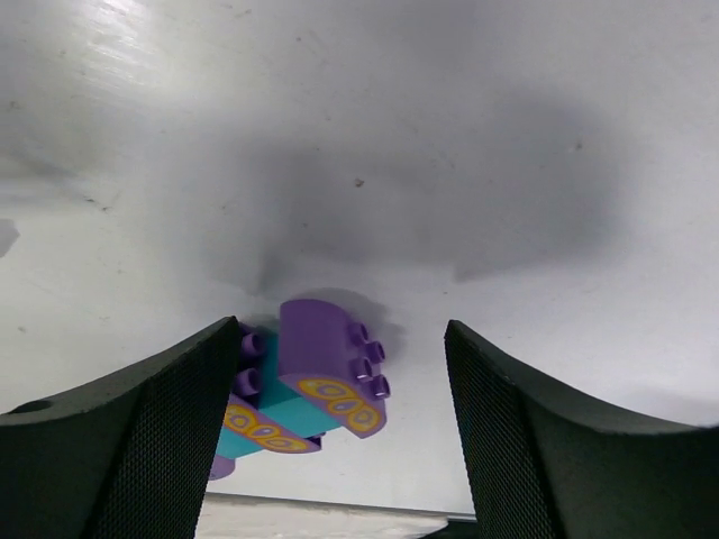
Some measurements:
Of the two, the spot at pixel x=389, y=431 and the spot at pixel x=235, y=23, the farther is the spot at pixel x=389, y=431.
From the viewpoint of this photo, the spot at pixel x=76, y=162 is 12 cm away.
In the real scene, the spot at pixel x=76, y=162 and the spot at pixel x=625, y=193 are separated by 16 cm, point to point.
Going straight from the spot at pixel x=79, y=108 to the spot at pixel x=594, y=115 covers 13 cm.
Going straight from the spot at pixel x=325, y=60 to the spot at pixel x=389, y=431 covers 21 cm.
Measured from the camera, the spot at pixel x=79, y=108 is 11 cm away.
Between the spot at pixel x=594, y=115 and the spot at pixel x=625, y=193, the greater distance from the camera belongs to the spot at pixel x=625, y=193.
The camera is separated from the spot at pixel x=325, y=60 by 10 cm.
